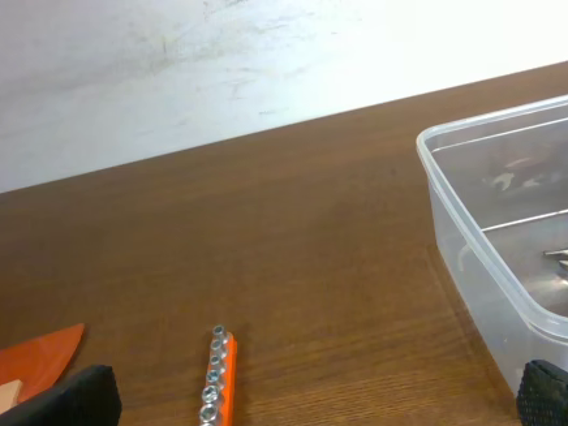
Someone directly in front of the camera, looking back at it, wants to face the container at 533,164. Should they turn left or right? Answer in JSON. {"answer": "left"}
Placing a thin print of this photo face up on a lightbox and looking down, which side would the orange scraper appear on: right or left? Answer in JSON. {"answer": "left"}
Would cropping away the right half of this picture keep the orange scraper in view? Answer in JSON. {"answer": "yes"}
